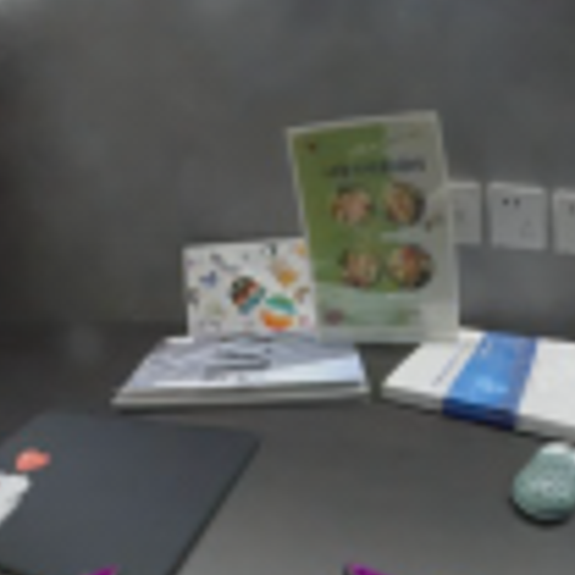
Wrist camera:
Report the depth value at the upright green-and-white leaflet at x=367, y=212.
25.7 in
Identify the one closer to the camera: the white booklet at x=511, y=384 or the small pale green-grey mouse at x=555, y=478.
The small pale green-grey mouse
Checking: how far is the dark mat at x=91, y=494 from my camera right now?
14.6 in
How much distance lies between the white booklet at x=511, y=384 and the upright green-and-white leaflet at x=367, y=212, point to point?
11.5 in
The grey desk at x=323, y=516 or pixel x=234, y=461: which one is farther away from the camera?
Pixel x=234, y=461
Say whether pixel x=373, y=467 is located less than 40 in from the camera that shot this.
Yep
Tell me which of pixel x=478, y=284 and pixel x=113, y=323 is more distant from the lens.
Pixel x=113, y=323
